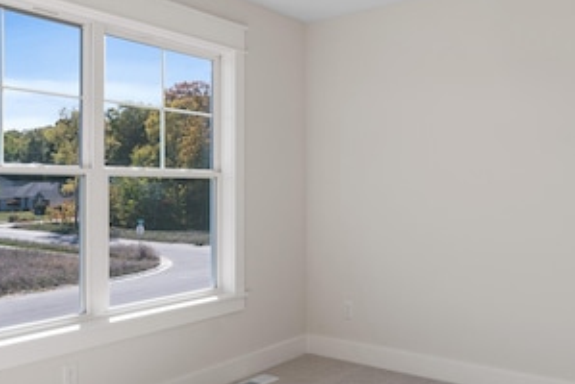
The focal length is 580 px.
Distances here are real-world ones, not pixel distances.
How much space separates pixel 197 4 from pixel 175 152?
965mm

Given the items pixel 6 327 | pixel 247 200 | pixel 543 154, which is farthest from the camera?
pixel 247 200

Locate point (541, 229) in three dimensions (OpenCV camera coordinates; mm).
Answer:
(1569, 229, 3525)

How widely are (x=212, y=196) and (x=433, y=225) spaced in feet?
5.10

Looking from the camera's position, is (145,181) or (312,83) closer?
(145,181)

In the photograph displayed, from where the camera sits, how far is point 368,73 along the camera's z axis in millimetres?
4316

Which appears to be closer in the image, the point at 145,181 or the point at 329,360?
the point at 145,181

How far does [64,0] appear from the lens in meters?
3.00

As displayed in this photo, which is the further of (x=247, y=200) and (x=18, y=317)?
(x=247, y=200)

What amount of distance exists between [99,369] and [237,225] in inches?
51.9

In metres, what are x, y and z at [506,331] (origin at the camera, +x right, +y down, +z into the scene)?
(1.40, 0.89, 3.67)

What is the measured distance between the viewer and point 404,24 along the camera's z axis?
412cm

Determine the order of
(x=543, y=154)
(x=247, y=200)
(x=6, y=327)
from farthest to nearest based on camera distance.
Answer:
(x=247, y=200) → (x=543, y=154) → (x=6, y=327)

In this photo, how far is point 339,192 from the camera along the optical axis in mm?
4500

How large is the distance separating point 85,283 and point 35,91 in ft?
3.45

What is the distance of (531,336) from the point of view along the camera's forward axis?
11.7 ft

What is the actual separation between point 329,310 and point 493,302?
132 cm

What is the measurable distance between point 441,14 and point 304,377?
2.68 meters

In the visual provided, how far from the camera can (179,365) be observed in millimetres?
3632

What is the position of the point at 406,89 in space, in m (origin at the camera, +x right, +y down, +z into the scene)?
(0.86, -0.74, 4.12)

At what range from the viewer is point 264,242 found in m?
4.32

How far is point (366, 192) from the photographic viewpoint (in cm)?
435

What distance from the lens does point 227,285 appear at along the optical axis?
4066 millimetres
